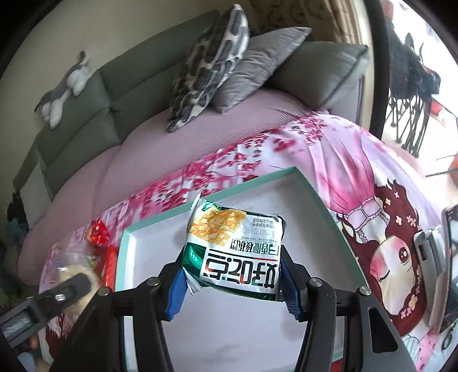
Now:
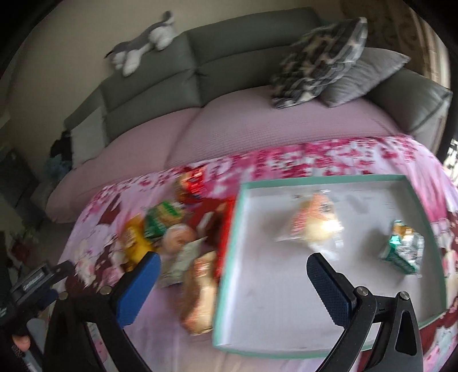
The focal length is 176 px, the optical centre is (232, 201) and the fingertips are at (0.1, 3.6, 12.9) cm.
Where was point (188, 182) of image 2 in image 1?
[92, 235]
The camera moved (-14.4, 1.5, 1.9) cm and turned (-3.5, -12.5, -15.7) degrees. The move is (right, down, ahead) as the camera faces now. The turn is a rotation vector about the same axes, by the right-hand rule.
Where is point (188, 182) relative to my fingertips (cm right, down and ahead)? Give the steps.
In image 1: (92, 235)
Lens distortion: too large to triangulate
Depth by eye ≈ 30.2 cm
Right of the camera ≈ -7.7 cm
Down from the camera ≈ -3.4 cm
From the fingertips = (right, down, depth) - fingertips = (-7.7, -3.4, 30.2) - (0.1, 3.6, 12.9) = (-7.8, -7.0, 17.3) cm
If I closed now, would that point be between the fingertips? no
